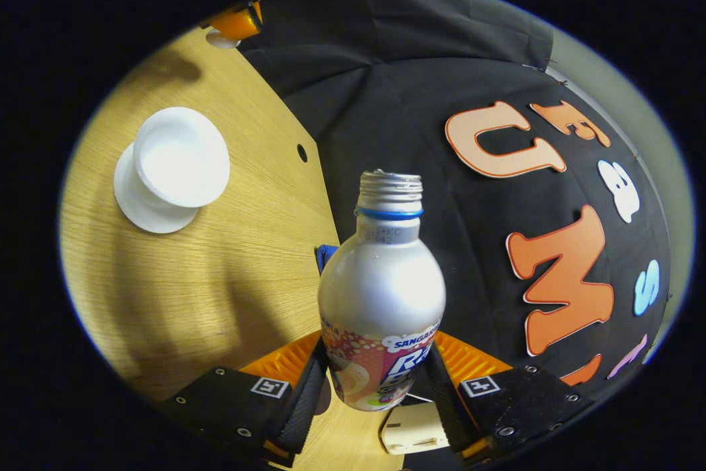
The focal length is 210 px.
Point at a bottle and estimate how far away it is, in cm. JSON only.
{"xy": [381, 288], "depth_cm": 7.5}
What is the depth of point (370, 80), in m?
0.534
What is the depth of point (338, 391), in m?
0.114
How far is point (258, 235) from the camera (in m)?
0.255
